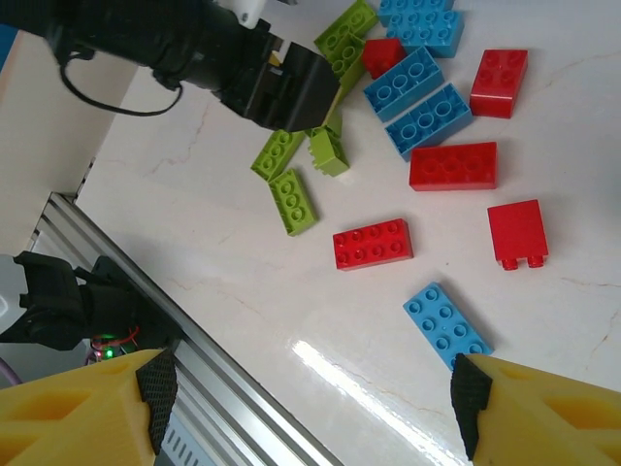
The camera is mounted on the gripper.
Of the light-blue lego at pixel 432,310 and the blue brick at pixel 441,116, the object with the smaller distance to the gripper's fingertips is the light-blue lego.
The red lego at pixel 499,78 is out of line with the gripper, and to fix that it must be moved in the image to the left.
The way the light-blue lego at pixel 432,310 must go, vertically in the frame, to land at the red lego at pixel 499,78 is up.
